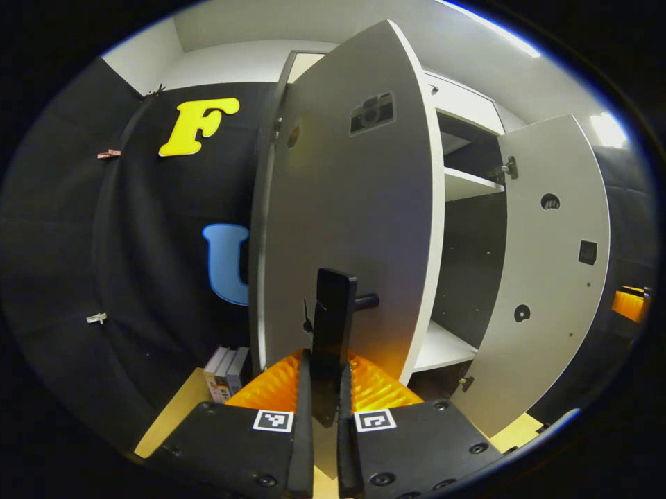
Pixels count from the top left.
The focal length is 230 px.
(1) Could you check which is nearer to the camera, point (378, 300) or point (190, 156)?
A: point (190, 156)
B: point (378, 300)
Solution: B
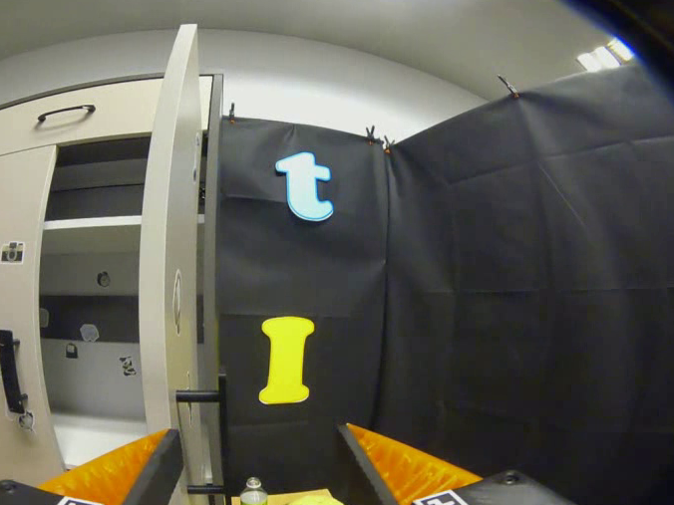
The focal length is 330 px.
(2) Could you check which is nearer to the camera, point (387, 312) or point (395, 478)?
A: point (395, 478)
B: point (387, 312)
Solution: A
